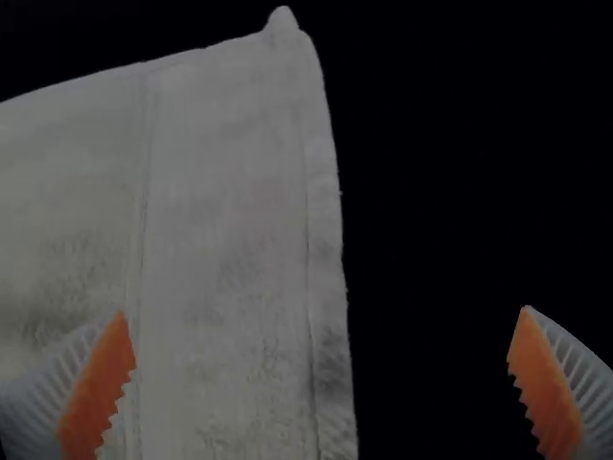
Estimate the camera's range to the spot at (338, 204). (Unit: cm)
The spot at (338, 204) sits about 20.8 cm away.
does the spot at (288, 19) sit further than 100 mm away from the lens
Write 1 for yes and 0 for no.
1
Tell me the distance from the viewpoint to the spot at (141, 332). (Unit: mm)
It's 193 mm away.
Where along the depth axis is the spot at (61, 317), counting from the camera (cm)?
Looks like 19.8 cm.
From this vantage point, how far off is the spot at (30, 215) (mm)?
Approximately 221 mm.
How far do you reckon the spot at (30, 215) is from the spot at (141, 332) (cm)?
8.9 cm or so.
